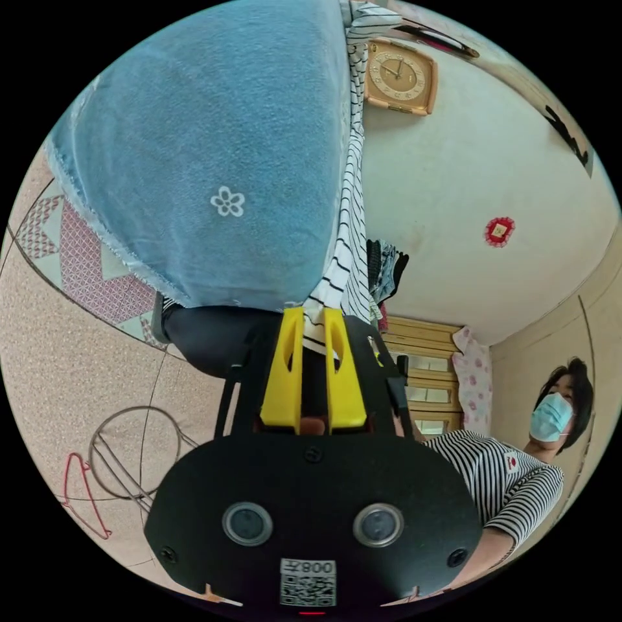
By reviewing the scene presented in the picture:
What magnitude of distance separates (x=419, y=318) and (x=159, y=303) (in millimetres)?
3131

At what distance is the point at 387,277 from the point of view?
129.3cm

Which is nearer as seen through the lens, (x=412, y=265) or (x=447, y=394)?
(x=412, y=265)

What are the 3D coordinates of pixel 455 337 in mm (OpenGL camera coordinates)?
(2266, -341, -2394)

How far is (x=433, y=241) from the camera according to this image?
54.57 inches

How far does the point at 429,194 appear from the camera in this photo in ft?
3.333

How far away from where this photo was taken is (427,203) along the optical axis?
108.1 cm

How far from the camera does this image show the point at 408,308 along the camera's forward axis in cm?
248.9

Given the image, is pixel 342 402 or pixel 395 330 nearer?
pixel 342 402

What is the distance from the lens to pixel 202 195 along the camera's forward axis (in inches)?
3.97

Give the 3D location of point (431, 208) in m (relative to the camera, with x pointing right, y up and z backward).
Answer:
(0.932, 0.846, -1.113)

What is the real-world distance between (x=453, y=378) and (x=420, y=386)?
0.608 m

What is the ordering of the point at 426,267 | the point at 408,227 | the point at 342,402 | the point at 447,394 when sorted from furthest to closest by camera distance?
1. the point at 447,394
2. the point at 426,267
3. the point at 408,227
4. the point at 342,402

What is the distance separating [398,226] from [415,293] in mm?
1079

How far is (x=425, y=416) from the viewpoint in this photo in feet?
6.701

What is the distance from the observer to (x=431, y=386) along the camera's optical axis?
7.240 ft

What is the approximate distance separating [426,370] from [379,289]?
1.813 m

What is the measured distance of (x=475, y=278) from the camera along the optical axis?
1.575 m

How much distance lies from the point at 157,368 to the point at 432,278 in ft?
8.050

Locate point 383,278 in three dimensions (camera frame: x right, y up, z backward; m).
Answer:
(0.528, 0.283, -1.316)

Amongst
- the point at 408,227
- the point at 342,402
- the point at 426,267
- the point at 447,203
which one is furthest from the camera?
the point at 426,267

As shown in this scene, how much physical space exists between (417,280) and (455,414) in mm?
2076

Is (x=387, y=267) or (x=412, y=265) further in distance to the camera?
(x=412, y=265)
